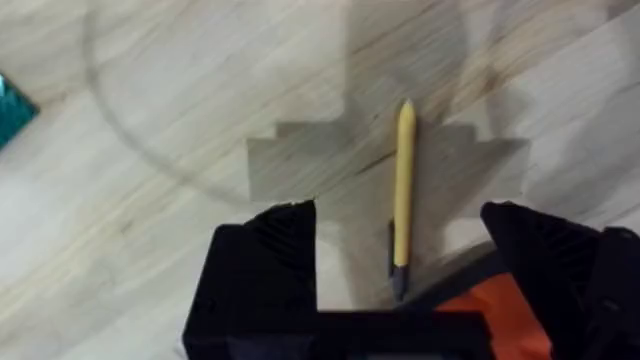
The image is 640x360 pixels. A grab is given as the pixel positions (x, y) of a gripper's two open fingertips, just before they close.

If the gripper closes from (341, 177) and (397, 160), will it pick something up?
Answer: No

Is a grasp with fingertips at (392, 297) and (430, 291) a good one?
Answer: No

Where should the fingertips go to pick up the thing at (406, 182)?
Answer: [[376, 211], [426, 208]]

